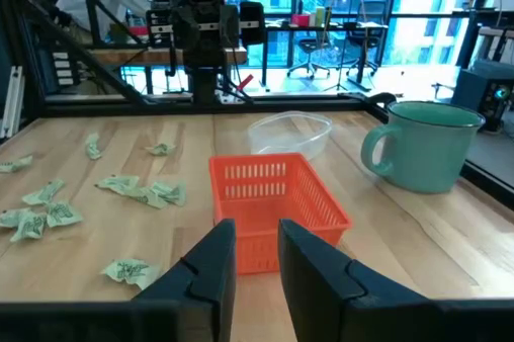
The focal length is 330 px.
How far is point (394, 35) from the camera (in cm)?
441.7
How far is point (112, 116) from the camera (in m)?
0.71
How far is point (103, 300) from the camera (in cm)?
27.8
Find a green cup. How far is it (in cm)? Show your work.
Position in the image: (429, 131)
Edges: (385, 125), (463, 161)
Size in pixels = √((463 − 385)² + (161 − 125)²) = 86 px
Actual size ≈ 10.4 cm
Distance from the camera = focal length × actual size / size in pixels = 330 × 10.4 / 86 = 39.9 cm
